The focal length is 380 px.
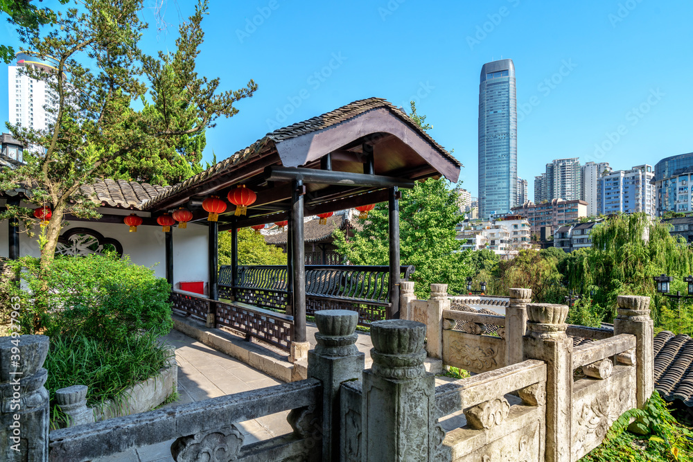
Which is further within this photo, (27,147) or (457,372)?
(457,372)

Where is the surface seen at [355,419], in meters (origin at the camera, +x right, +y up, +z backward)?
(0.05, -1.01, -2.01)

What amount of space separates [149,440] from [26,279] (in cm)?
323

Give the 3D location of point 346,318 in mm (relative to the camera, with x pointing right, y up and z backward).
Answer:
(-2, -494, -2131)

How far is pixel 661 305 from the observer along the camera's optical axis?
42.1 ft

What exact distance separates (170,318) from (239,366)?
56.9 inches

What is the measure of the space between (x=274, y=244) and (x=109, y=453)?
2030 centimetres

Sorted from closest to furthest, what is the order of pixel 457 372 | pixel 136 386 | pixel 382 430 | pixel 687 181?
pixel 382 430 < pixel 136 386 < pixel 457 372 < pixel 687 181

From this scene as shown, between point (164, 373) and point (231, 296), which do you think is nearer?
point (164, 373)

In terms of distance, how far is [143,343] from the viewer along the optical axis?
3750 mm

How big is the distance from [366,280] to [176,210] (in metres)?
3.73

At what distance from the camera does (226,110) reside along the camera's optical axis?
198 inches

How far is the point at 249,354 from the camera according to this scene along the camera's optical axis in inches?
207

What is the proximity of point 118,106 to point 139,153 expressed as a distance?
1049 cm

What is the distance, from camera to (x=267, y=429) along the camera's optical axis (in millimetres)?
3381

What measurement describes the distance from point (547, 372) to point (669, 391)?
248cm

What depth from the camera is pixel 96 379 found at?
312 cm

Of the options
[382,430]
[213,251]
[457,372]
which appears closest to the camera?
[382,430]

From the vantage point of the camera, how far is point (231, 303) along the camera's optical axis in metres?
6.26

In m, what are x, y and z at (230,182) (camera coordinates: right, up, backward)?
(-1.48, 0.62, -4.79)

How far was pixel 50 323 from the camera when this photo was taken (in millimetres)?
3549

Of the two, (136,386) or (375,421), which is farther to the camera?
(136,386)

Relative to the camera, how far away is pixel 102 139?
4559 millimetres
